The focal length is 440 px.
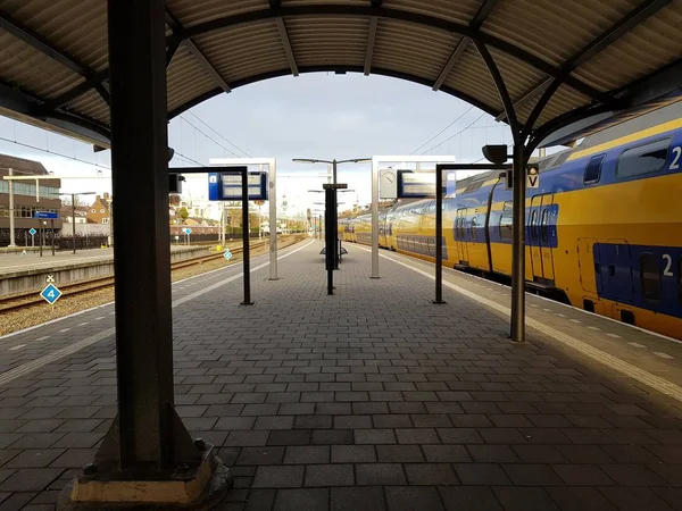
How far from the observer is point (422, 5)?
5.17m

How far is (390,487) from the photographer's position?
2.72 metres

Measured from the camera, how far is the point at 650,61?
16.1ft

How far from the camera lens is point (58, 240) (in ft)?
133

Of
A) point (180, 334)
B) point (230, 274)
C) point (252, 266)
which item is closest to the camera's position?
point (180, 334)

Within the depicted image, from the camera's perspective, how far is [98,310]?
8938 millimetres

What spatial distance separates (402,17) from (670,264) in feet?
15.4

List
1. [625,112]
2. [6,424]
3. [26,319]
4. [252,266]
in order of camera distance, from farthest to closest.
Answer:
[252,266]
[26,319]
[625,112]
[6,424]

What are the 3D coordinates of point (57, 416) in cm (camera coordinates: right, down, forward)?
(-244, 138, 380)

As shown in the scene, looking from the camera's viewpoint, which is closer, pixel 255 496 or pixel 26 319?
pixel 255 496

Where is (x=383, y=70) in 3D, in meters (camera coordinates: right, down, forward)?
(0.68, -2.94, 7.03)

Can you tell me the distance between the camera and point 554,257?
29.3ft

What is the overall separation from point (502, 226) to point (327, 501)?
10.4m

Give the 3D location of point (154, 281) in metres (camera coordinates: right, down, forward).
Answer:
(-1.10, 0.15, 2.59)

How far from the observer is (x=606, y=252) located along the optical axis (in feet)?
23.6

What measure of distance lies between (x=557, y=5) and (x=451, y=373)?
4.05m

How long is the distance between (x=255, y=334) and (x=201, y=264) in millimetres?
21690

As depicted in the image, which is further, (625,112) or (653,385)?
(625,112)

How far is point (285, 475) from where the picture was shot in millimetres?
2873

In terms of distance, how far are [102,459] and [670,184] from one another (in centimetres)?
694

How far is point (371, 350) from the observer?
18.9 feet

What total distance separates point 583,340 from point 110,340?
22.0ft

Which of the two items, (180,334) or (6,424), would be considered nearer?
(6,424)
